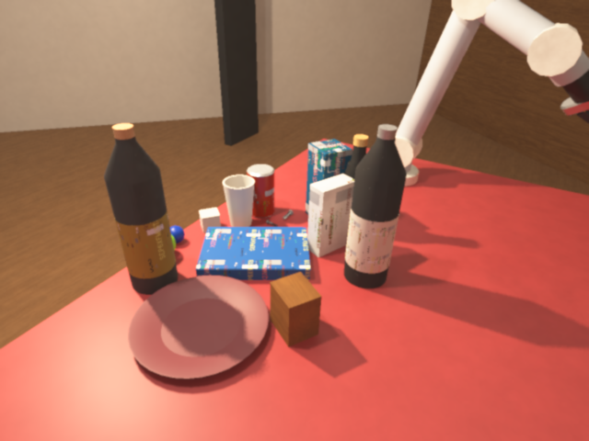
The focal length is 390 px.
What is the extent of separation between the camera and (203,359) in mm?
601

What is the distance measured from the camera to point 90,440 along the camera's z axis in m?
0.50

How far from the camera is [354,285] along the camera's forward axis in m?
0.77

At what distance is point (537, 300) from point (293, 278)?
19.01 inches

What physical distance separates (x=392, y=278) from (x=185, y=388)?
1.446 feet

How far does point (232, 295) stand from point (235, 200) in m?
0.25

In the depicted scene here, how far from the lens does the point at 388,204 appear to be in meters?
0.66

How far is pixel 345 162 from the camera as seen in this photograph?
891mm

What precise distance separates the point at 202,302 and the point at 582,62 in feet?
2.93

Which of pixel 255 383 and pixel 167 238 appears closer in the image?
pixel 255 383

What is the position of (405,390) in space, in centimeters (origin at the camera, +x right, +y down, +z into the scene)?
(16.4, 25.2, 57.2)

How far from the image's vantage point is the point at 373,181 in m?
0.64

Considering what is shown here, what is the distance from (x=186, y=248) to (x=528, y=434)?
68.8 cm

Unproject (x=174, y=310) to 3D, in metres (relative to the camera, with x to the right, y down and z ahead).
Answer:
(-0.214, 0.162, 0.692)

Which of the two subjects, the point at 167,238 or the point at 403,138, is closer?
the point at 167,238

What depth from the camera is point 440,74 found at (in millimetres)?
975

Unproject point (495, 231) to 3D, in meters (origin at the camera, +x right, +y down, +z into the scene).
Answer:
(0.493, 0.028, 0.949)

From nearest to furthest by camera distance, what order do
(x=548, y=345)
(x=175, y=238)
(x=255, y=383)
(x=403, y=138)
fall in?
1. (x=255, y=383)
2. (x=548, y=345)
3. (x=175, y=238)
4. (x=403, y=138)

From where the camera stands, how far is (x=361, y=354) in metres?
0.63

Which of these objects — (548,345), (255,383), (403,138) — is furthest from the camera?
(403,138)

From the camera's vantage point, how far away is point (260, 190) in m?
0.93

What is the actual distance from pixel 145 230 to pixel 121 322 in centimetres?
16.8
